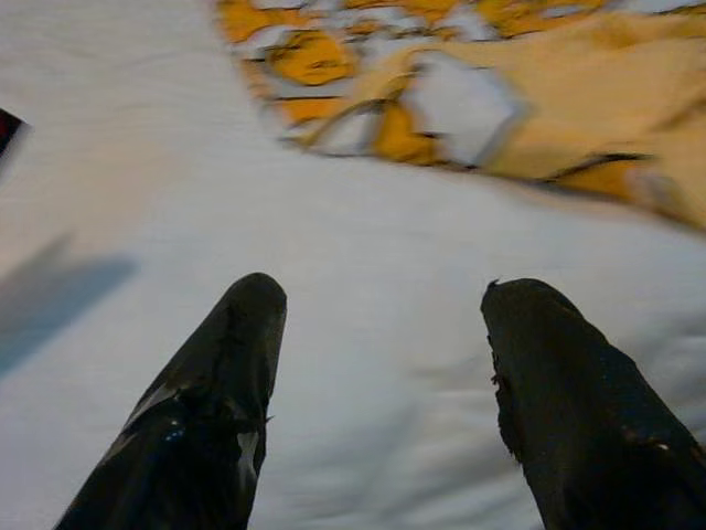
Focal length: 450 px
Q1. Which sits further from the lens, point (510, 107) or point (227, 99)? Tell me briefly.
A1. Point (227, 99), I'd say.

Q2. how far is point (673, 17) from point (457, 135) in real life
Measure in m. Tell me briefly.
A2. 0.315 m

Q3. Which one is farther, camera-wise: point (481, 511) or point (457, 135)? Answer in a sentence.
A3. Point (457, 135) is farther.

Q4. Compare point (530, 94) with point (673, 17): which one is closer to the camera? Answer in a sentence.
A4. Point (530, 94) is closer to the camera.

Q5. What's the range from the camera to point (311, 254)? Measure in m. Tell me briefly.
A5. About 0.341 m.

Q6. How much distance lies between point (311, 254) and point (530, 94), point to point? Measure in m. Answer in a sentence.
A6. The distance is about 0.252 m.

